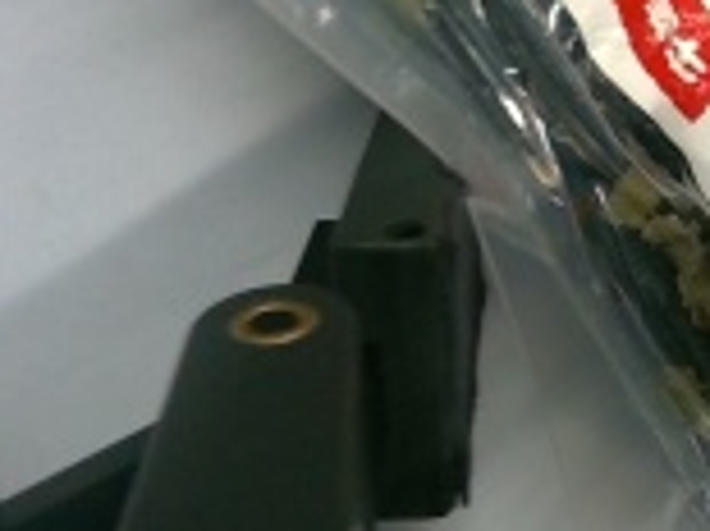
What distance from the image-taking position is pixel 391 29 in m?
0.096

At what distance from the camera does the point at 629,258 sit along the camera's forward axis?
3.69 inches

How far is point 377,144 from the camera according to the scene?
0.301ft

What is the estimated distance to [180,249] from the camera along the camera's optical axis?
0.341ft

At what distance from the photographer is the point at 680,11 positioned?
98 millimetres

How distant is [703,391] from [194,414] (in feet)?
0.168

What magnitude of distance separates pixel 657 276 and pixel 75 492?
2.13 inches

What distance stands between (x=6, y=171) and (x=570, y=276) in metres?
0.055

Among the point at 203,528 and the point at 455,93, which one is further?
the point at 455,93

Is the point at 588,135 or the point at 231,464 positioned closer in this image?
the point at 231,464

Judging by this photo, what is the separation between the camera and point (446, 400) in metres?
0.081

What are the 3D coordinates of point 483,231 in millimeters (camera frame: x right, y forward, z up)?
(14, 105, 4)

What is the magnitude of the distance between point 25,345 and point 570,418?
57mm

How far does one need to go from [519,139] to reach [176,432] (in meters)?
0.045

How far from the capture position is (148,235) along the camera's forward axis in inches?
4.07

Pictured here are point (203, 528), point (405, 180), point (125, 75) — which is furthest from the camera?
point (125, 75)

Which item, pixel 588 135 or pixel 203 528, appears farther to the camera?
pixel 588 135

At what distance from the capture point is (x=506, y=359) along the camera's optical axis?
0.111m

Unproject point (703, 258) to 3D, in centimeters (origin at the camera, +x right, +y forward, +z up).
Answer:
(3.4, 9.4, 0.1)

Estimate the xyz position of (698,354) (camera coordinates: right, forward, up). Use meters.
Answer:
(0.033, 0.093, -0.009)

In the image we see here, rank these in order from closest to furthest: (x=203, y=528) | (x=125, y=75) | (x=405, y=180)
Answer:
(x=203, y=528), (x=405, y=180), (x=125, y=75)

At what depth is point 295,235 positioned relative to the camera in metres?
0.108

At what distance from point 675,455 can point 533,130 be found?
3.6 cm
